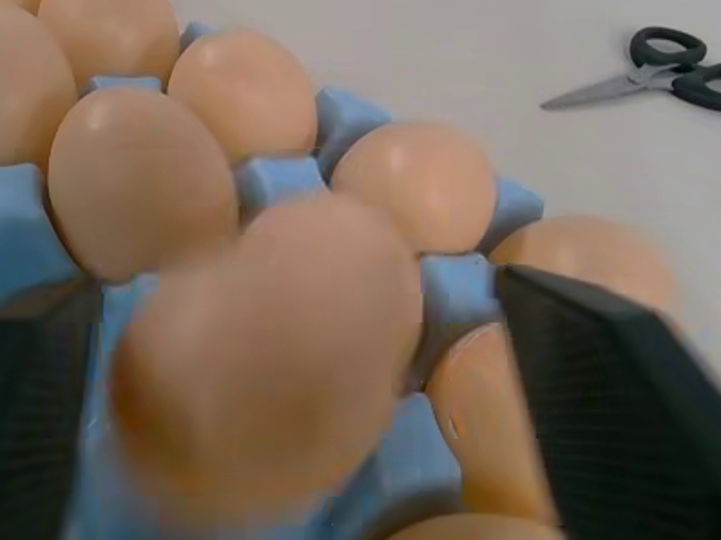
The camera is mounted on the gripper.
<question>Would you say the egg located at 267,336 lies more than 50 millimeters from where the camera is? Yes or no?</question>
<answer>yes</answer>
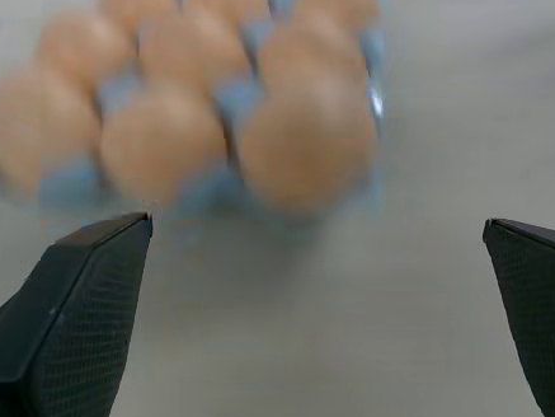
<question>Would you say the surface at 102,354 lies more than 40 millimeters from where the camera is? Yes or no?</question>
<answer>yes</answer>
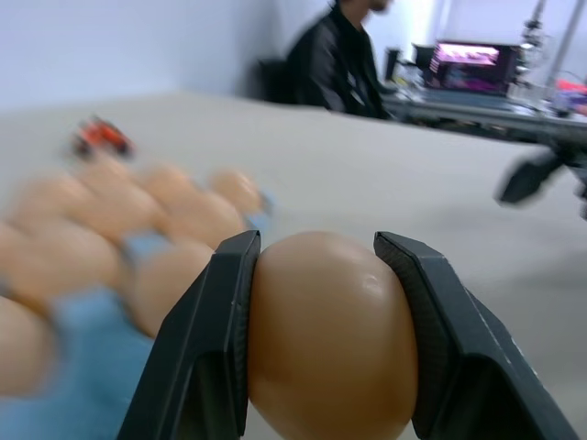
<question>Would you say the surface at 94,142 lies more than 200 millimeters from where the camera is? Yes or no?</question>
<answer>yes</answer>
